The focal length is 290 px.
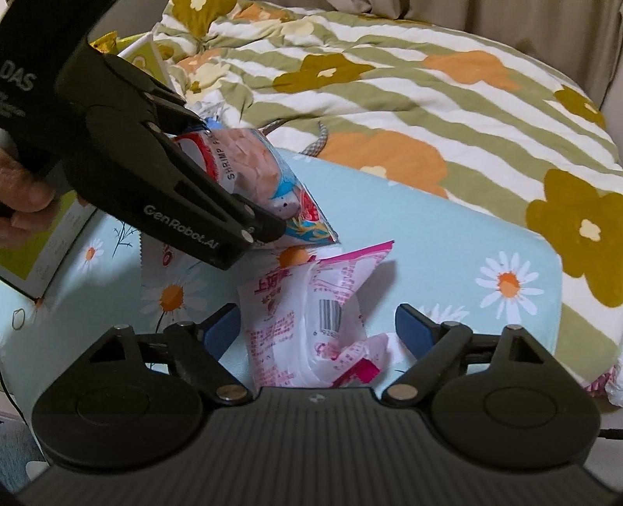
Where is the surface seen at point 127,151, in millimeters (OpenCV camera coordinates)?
(-67, -32, 84)

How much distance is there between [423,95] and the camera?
0.54 meters

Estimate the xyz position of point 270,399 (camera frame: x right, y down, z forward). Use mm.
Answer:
(-10, 34, 56)

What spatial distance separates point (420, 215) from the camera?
7.97 inches

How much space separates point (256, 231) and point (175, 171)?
59mm

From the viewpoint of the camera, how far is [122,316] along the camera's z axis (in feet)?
0.62

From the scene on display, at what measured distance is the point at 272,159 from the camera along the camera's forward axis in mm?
170

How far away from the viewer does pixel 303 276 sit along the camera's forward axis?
12.8 cm

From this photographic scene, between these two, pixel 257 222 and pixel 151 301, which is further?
pixel 151 301

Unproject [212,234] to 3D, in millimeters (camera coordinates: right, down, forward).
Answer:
(-41, -3, 109)

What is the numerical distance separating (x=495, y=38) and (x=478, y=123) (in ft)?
2.38

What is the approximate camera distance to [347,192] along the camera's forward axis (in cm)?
22.1

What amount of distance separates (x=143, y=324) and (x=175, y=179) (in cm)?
14.2

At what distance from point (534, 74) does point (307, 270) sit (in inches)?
36.56

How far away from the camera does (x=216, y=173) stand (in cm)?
14.2

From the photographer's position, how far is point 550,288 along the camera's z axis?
154 millimetres

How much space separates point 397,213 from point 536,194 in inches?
14.98

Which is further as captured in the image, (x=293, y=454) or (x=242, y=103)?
(x=242, y=103)

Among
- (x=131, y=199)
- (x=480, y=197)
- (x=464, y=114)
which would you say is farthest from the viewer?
(x=464, y=114)

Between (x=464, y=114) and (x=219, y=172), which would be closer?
(x=219, y=172)

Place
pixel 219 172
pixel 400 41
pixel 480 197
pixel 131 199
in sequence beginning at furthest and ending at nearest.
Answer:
pixel 400 41 > pixel 480 197 > pixel 219 172 > pixel 131 199

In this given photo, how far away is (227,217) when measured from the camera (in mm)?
119

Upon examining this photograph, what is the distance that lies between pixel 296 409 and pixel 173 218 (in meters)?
0.08
